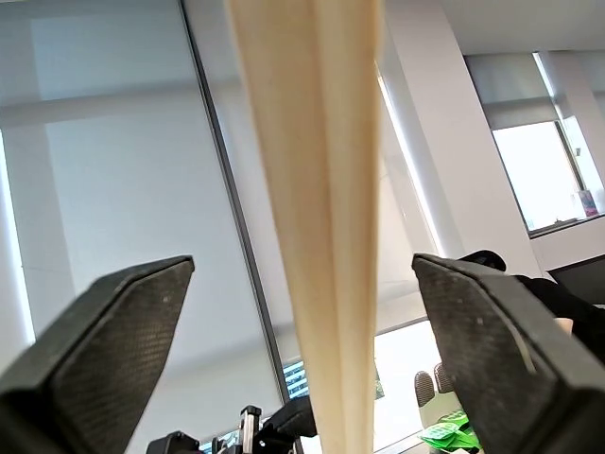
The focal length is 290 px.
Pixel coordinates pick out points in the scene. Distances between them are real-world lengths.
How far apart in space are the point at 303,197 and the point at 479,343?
5.4 centimetres

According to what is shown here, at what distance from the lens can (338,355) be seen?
0.094 meters

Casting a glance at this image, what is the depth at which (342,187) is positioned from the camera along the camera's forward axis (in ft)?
0.241

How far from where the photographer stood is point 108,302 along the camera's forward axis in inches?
2.49

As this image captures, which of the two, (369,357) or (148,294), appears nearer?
(148,294)

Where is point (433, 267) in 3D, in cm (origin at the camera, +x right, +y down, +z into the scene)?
(4.0, 0.7, 8.7)

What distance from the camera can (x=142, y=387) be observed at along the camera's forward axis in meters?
0.072

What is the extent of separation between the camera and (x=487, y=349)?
0.063 m

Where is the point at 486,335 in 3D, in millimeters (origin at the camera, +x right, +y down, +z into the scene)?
(40, 20, 63)

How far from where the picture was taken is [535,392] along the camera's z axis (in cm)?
4.9

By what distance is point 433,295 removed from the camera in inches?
3.44

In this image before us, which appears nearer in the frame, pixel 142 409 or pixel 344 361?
pixel 142 409

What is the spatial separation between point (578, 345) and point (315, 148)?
6.5cm

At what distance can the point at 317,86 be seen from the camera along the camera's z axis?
0.066 meters

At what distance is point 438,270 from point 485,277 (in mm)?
15

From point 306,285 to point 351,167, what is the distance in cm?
3.6

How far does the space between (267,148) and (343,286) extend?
4.4 centimetres

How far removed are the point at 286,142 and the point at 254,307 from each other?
139.7 centimetres

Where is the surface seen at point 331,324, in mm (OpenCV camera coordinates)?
(9, 26, 90)

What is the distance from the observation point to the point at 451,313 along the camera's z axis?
78 mm
